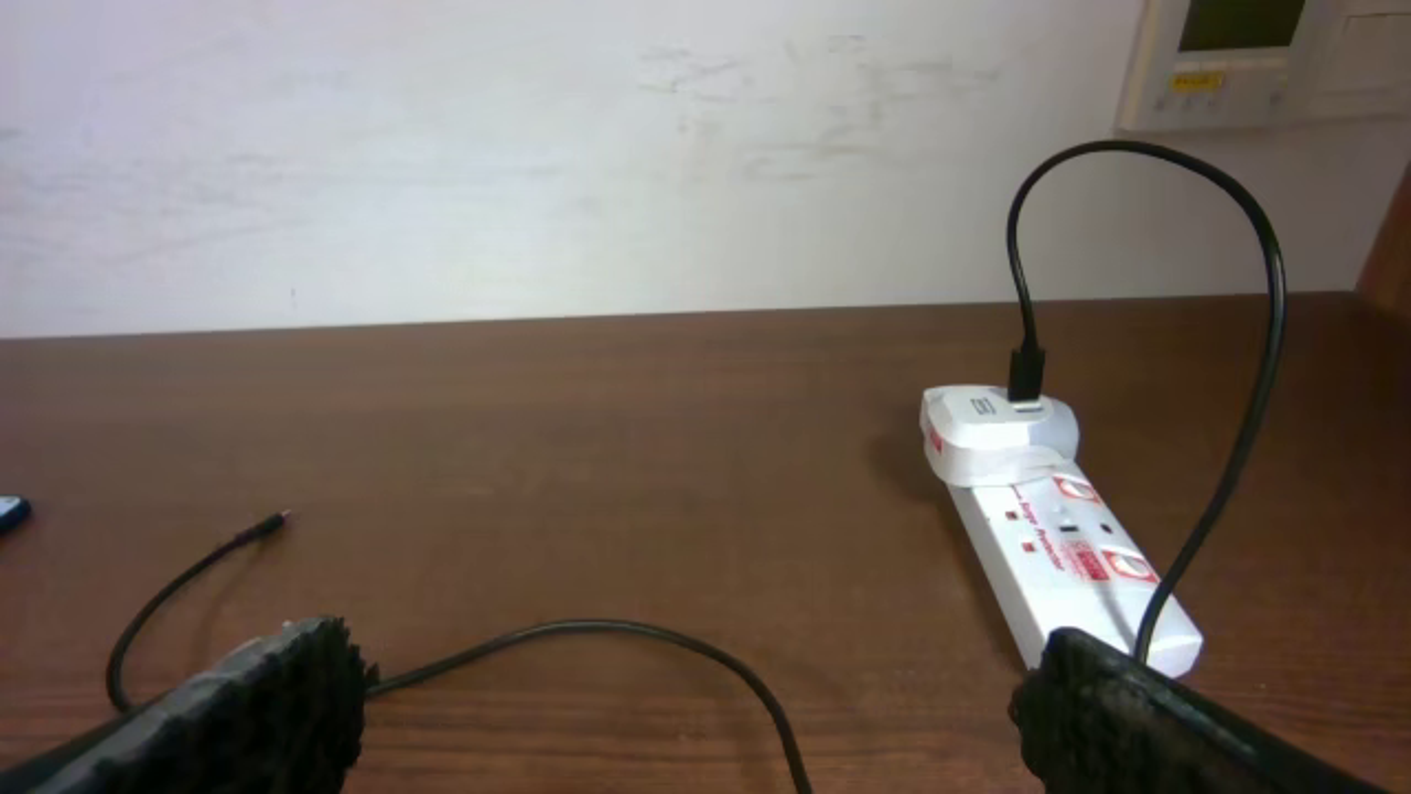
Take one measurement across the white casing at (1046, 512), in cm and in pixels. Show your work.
True span ≈ 6.5 cm
Endpoints: (975, 546), (1094, 490)
Span in the image = √((1094 - 975)² + (546 - 490)²) = 132 px
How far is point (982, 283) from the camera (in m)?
0.62
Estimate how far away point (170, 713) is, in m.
0.07
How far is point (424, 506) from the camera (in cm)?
40.4
